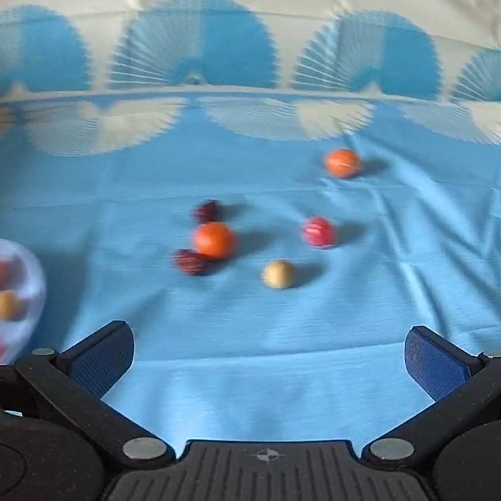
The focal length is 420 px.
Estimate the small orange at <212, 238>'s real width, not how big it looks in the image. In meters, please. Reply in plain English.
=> The width of the small orange at <212, 238> is 0.038 meters.
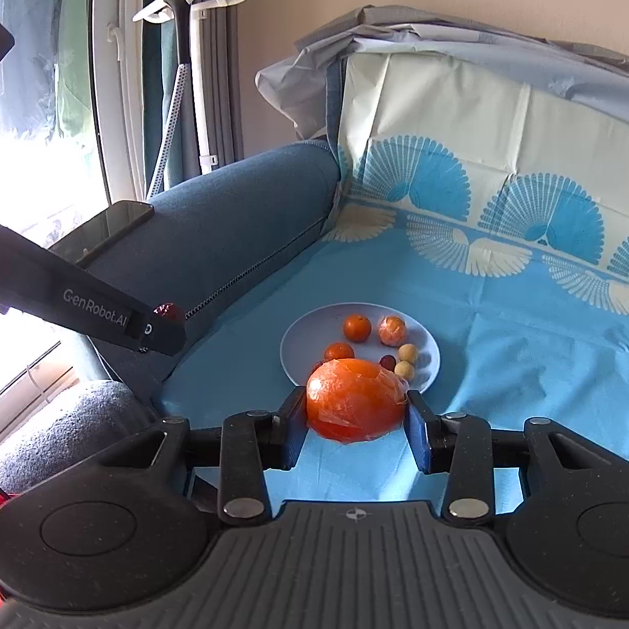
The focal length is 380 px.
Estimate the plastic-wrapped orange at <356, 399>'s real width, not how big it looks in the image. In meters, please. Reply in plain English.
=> The width of the plastic-wrapped orange at <356, 399> is 0.034 meters.
